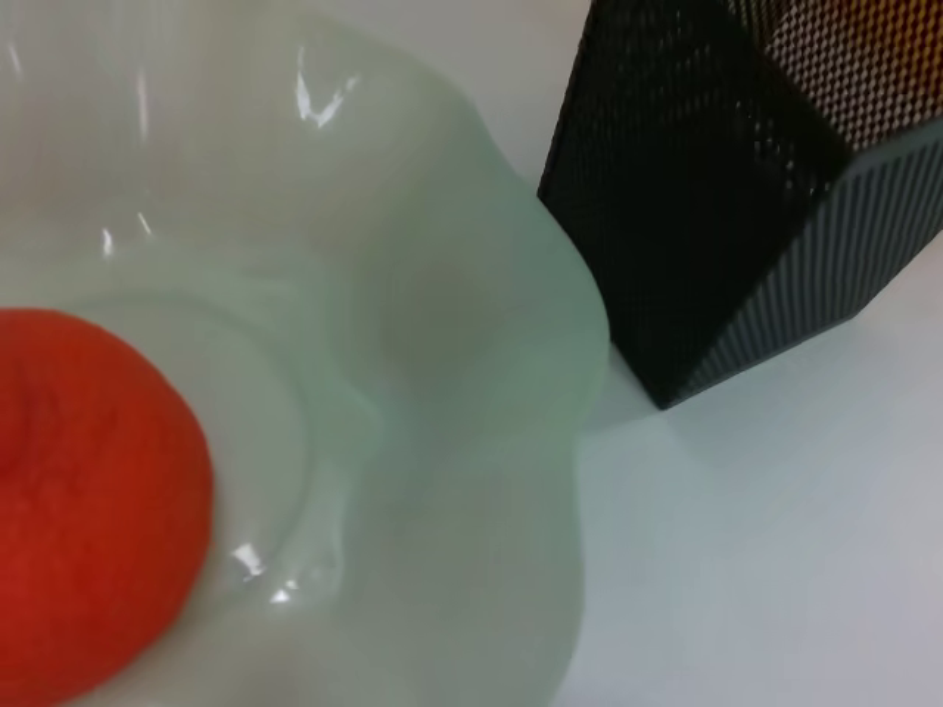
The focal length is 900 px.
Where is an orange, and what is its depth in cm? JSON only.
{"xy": [81, 545], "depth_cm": 16.6}
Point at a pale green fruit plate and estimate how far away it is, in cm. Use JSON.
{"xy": [472, 370], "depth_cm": 22.2}
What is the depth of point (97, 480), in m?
0.17
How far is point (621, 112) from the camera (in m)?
0.20
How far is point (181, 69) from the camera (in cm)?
23.7
